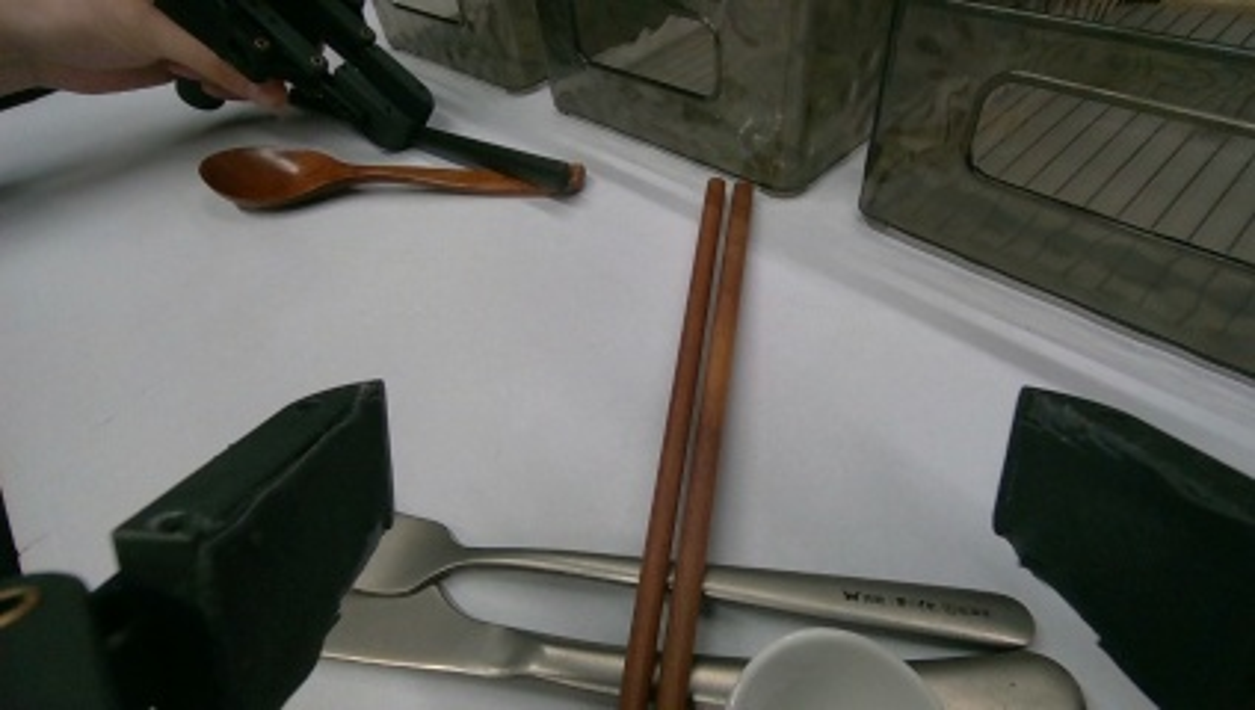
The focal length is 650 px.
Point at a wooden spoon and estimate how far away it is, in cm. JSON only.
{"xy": [267, 178], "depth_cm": 28.8}
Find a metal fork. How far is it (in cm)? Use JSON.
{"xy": [404, 631], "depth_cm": 14.5}
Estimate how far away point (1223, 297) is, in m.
0.160
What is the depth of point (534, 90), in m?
0.348
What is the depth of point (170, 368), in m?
0.230
